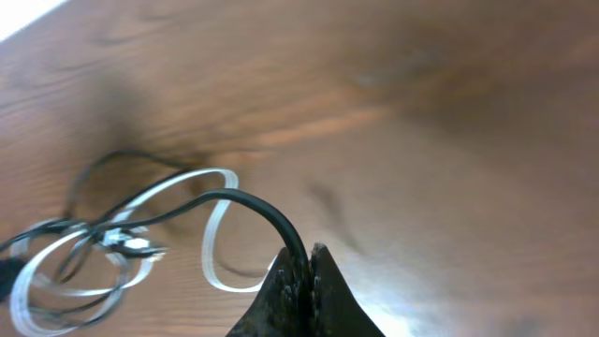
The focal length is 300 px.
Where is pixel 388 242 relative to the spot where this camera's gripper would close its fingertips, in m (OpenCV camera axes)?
(0.082, 0.032, 0.174)

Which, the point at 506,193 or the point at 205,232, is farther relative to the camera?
the point at 205,232

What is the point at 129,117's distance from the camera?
395mm

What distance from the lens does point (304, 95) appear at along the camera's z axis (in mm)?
312

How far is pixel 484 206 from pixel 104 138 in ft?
1.472

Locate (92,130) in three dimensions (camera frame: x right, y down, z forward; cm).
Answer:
(-28.3, -5.1, 41.6)

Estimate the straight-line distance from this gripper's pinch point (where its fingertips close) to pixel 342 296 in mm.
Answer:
33

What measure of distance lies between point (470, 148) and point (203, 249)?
0.282m

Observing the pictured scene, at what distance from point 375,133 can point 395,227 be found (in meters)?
0.088

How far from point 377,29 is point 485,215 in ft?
0.640

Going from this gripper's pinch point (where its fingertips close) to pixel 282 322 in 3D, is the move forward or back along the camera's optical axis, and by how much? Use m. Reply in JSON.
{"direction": "back", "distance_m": 0.034}

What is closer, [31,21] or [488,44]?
[488,44]

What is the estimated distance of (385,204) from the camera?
273mm

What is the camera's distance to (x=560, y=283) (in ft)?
0.735

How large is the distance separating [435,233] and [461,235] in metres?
0.020

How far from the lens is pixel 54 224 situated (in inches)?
16.50

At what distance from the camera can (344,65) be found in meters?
0.301

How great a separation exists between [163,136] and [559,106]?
39.4cm

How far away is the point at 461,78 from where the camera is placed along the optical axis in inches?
10.34

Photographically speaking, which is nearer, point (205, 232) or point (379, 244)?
point (379, 244)

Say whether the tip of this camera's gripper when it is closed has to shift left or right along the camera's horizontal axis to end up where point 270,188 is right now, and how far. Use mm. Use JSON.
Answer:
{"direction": "left", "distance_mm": 26}

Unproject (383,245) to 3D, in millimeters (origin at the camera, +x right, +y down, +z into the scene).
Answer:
(77, 70, 270)

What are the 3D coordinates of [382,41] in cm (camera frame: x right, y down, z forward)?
(8.2, -12.1, 29.1)

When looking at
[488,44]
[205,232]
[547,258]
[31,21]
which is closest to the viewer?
[547,258]

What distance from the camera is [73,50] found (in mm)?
450

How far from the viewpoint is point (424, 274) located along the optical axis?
10.08 inches

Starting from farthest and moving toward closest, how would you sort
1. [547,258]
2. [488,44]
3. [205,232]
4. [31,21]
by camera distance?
[31,21] > [205,232] > [488,44] > [547,258]
